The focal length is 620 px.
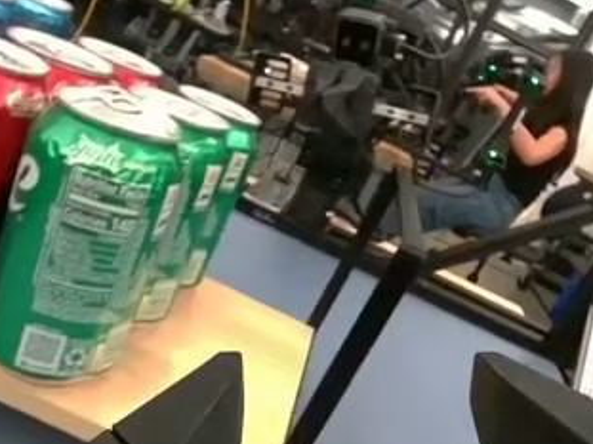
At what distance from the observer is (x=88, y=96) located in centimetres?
26.1

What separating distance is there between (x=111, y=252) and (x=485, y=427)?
0.647 ft

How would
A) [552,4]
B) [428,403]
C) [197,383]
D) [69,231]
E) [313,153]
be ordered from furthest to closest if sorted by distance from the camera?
[552,4] > [313,153] > [428,403] > [69,231] > [197,383]

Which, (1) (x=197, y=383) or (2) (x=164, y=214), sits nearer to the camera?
(1) (x=197, y=383)

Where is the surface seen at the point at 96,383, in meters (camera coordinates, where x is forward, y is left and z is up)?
(0.295, 0.098, -0.079)

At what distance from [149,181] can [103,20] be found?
12.371ft

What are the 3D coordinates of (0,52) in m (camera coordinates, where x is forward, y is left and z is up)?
(0.274, 0.128, 0.073)

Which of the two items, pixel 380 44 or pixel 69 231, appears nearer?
pixel 69 231

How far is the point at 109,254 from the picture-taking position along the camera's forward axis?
0.853ft

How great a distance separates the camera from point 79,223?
251 millimetres

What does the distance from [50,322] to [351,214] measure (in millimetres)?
556

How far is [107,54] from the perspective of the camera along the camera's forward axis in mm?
372

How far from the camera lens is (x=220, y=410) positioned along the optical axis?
0.08 metres

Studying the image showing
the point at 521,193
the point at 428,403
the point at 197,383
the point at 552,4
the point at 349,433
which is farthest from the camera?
the point at 552,4

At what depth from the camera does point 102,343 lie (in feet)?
0.94

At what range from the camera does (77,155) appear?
0.24 m

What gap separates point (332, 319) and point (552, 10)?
4.86 m

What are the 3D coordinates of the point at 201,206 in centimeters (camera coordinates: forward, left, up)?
(33.5, 5.1, 0.8)

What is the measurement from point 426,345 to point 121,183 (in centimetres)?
48.9

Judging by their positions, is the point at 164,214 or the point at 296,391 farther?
the point at 296,391

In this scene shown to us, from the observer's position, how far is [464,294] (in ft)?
2.75

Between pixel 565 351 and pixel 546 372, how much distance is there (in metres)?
0.06

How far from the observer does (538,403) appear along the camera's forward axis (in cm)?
8.0
